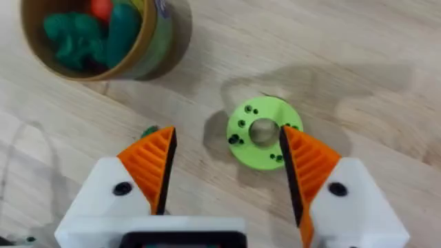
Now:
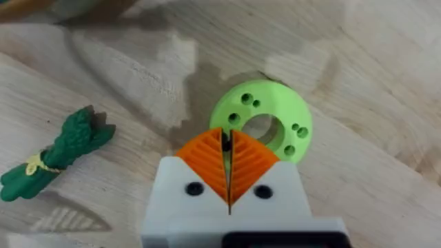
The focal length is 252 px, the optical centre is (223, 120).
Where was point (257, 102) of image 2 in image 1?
[256, 110]
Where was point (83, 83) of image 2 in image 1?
[152, 112]
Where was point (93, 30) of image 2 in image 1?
[157, 80]
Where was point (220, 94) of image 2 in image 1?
[235, 110]
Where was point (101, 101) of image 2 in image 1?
[162, 122]
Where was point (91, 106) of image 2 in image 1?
[156, 126]
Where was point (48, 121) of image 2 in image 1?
[133, 137]
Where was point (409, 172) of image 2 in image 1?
[417, 164]
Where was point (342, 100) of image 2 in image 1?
[329, 105]
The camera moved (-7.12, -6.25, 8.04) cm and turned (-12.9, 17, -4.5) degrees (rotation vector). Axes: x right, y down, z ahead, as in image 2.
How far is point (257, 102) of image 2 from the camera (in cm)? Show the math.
In image 1: (256, 110)
Lens distortion: small
Without the rotation = (256, 110) rotated by (12.9, -17, 4.5) degrees = (183, 51)
Disparity in x = 183 − 257 = -74 px
Pixels from centre = 183 − 223 = -40 px
Depth = (focal length × move right − pixels from centre × move ahead) / disparity = (252 × (-7.12) − (-40) × 8.04) / (-74) = (-1794.24 − (-321.6)) / (-74) = -1472.64 / (-74) = 19.9 cm
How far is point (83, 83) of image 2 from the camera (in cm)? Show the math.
In image 1: (152, 112)
Lens distortion: small
Without the rotation = (152, 112) rotated by (12.9, -17, 4.5) degrees = (59, 38)
Disparity in y = 38 − 83 = -45 px
Pixels from centre = 38 − 120 = -82 px
Depth = (focal length × move down − pixels from centre × move ahead) / disparity = (252 × (-6.25) − (-82) × 8.04) / (-45) = (-1575 − (-659.28)) / (-45) = -915.72 / (-45) = 20.3 cm
